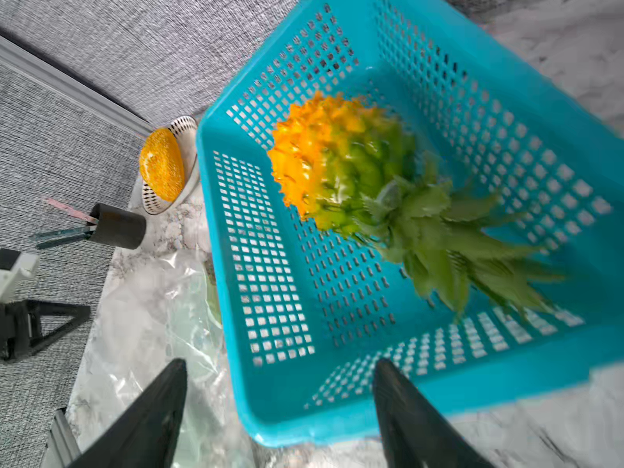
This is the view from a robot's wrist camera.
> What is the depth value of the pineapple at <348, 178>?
197mm
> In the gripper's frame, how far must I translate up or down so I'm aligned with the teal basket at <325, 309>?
down 123mm
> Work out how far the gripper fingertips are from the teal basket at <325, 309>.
212mm
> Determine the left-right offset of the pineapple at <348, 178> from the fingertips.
right 49mm
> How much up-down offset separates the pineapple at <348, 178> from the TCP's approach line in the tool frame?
up 31mm
